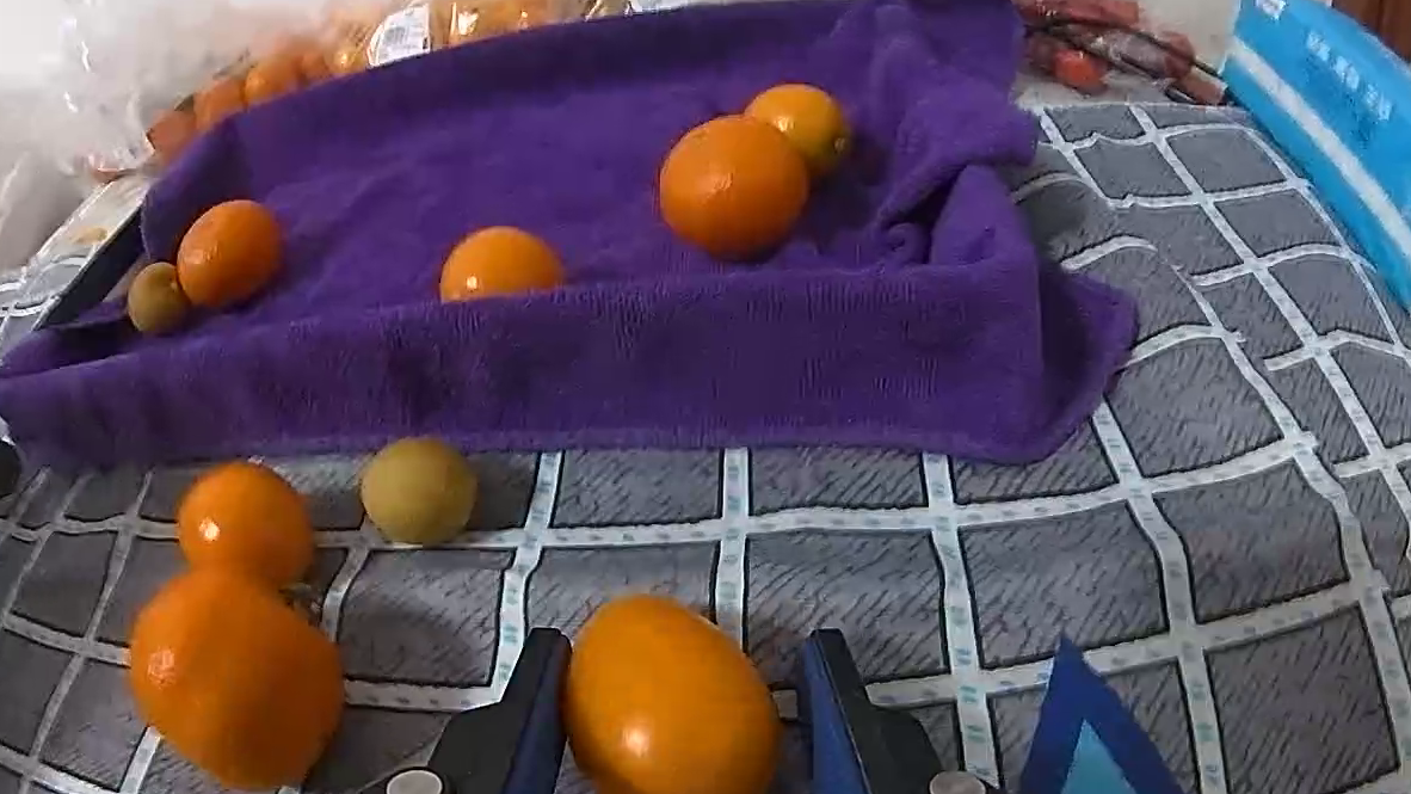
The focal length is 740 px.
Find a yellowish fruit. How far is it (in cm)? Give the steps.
Location: (418, 490)
Opposite edges: (418, 438), (418, 546)
Size in the image = 546 - 438 = 108 px
True size ≈ 2.2 cm
Depth = focal length * true size / size in the image = 740 * 2.2 / 108 = 15.1 cm
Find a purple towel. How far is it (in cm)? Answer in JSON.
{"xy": [553, 370], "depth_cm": 15.1}
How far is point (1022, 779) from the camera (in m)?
0.103
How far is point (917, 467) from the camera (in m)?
0.147
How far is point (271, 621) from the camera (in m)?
0.111
